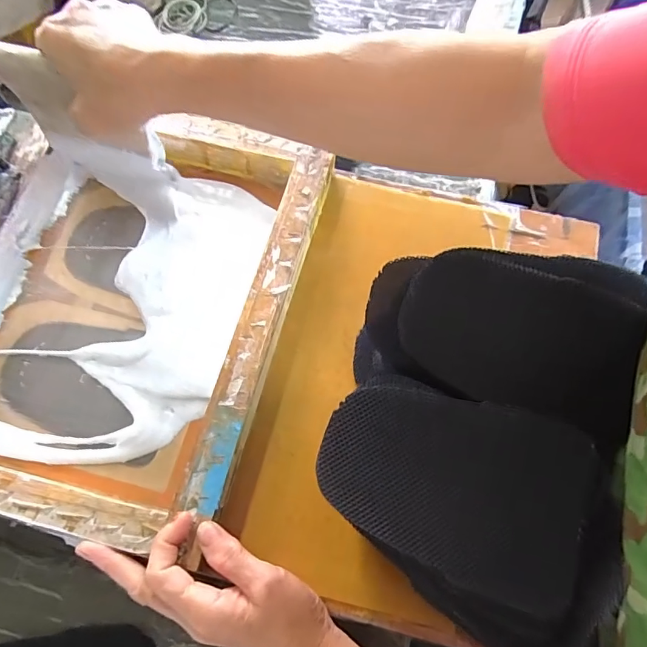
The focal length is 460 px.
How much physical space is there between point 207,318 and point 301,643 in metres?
0.24

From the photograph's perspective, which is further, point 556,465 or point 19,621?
point 19,621

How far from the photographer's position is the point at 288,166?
16.82 inches

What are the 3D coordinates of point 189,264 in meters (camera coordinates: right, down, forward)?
(-0.114, -0.044, 0.397)

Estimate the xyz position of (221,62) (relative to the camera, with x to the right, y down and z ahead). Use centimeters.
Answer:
(-6.2, -15.0, 30.2)

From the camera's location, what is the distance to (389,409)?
27.0 centimetres

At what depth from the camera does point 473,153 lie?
1.016ft

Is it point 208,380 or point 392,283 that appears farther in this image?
point 392,283

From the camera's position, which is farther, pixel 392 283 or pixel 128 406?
pixel 392 283

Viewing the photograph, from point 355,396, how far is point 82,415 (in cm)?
21.8

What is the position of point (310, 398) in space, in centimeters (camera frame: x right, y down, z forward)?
(-1.1, 6.3, 35.9)

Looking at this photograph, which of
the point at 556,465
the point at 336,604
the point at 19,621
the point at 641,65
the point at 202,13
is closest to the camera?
the point at 641,65

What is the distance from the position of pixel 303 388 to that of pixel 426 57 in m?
0.23

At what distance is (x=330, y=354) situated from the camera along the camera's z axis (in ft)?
1.23

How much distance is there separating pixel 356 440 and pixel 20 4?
0.62 meters

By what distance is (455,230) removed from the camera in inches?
17.11

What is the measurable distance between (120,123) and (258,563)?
1.014 feet

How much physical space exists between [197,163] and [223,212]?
59 millimetres

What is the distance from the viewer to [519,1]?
617 millimetres

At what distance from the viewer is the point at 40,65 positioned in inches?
13.58

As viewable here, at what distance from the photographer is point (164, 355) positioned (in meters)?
0.35

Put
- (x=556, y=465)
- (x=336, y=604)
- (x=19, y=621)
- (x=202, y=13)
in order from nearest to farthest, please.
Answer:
(x=556, y=465) → (x=336, y=604) → (x=19, y=621) → (x=202, y=13)

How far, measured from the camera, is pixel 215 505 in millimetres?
294
